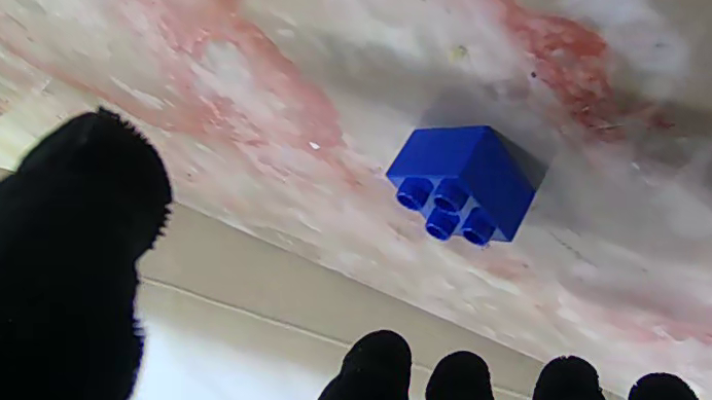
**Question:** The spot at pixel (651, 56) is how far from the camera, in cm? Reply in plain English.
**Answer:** The depth of the spot at pixel (651, 56) is 10.9 cm.

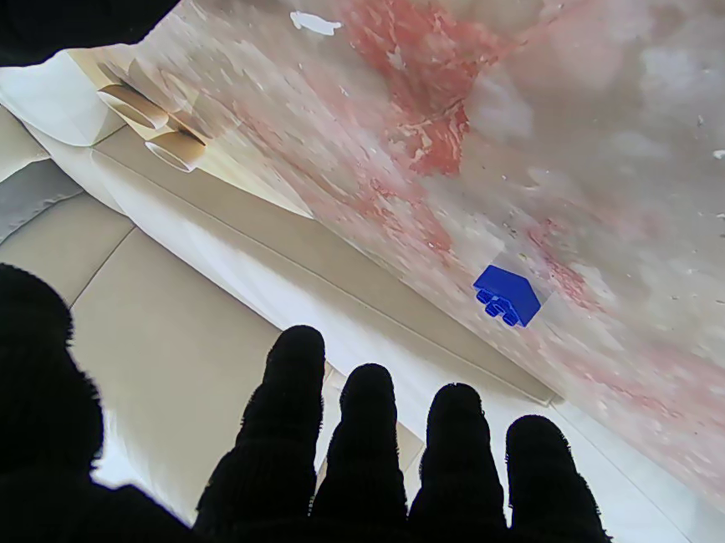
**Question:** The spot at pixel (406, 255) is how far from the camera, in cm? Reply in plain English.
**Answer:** The depth of the spot at pixel (406, 255) is 41.4 cm.

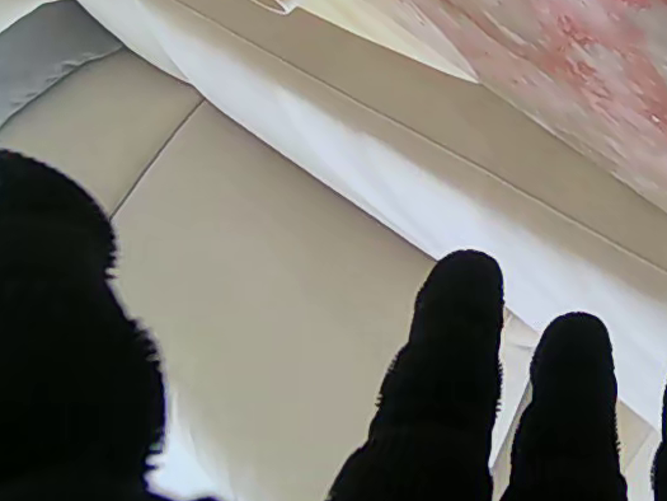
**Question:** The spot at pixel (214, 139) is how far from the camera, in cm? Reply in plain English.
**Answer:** The depth of the spot at pixel (214, 139) is 65.7 cm.

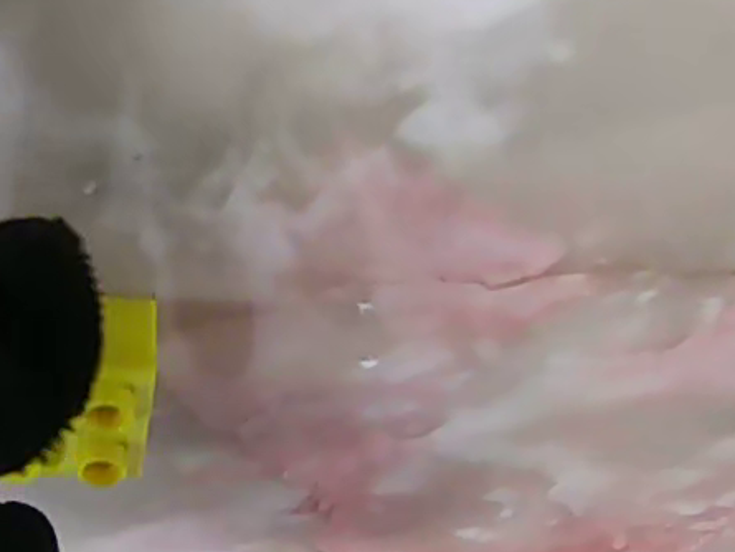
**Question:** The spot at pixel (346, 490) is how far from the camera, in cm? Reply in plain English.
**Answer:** The depth of the spot at pixel (346, 490) is 22.2 cm.

